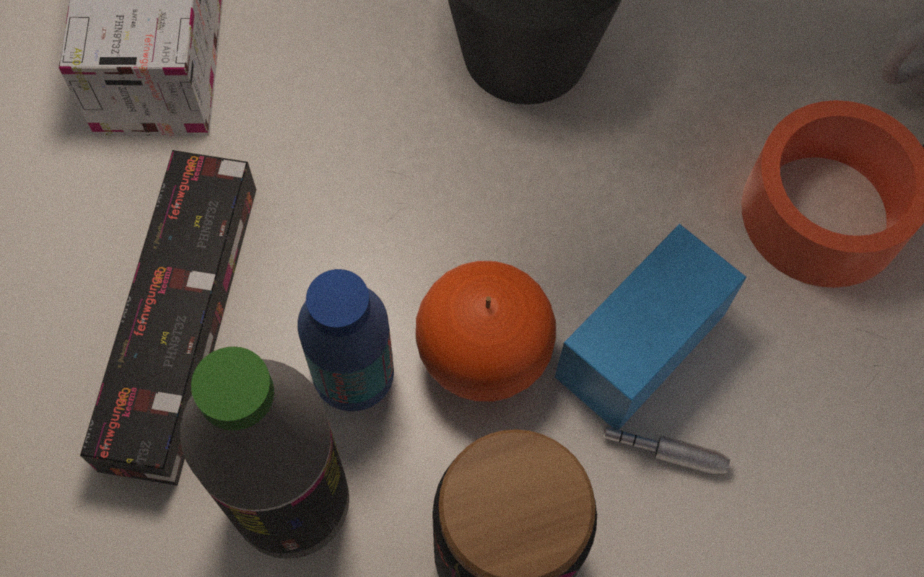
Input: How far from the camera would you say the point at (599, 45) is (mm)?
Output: 749mm.
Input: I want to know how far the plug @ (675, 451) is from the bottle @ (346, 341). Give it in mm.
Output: 190mm.
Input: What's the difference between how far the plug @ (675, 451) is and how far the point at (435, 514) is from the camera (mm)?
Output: 96mm.
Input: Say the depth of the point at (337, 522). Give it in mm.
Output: 609mm.
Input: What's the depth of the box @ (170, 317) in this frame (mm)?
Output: 633mm.
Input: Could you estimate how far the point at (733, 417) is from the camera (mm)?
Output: 653mm.
